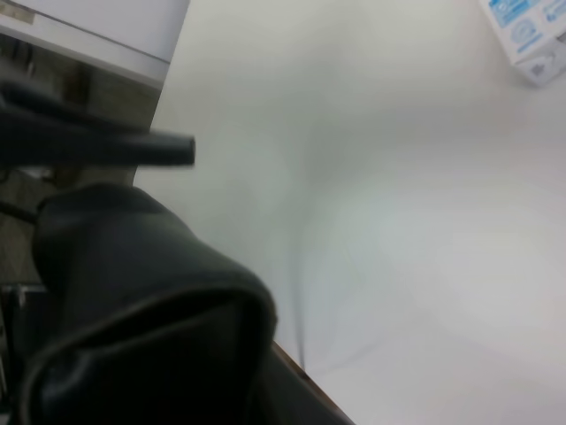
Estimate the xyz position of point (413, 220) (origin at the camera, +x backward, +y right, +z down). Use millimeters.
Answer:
(-370, 85, -3)

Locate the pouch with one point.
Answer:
[133, 292]

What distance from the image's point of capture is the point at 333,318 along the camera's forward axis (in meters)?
0.418

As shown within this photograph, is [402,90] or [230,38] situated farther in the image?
[230,38]

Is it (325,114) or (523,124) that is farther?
(325,114)

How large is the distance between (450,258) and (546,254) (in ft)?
0.197

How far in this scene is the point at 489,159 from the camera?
0.330 meters

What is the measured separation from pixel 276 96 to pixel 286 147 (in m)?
0.057

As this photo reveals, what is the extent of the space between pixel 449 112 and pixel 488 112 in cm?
2.9

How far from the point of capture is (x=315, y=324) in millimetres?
433

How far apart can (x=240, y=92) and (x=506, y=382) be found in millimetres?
393

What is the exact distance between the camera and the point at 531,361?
292 mm

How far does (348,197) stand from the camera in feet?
1.392

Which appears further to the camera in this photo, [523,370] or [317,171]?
[317,171]

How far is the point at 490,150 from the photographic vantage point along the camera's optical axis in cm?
33.0

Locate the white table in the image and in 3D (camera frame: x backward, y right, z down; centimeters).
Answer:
(398, 221), at (-38.0, 7.7, -0.1)

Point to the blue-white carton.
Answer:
(531, 35)

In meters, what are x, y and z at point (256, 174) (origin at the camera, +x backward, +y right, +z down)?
(-0.530, -0.031, -0.048)

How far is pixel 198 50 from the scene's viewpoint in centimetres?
66.9

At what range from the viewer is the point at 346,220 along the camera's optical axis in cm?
42.4
